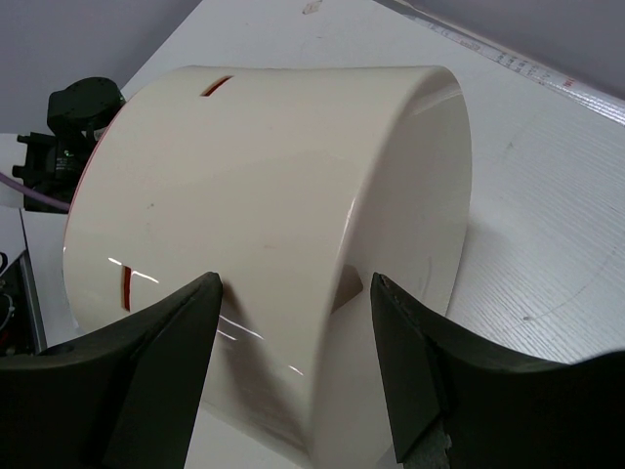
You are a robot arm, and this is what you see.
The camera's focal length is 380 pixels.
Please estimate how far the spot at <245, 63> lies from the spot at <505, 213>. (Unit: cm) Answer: Approximately 45.5 centimeters.
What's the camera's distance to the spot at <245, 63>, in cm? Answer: Approximately 60.0 centimeters.
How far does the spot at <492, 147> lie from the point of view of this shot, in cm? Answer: Approximately 37.6 centimeters.
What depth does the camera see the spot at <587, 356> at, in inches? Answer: Approximately 11.3 inches.
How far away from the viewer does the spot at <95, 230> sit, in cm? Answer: Approximately 19.1 centimeters.
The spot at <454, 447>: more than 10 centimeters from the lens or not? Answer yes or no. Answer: No.
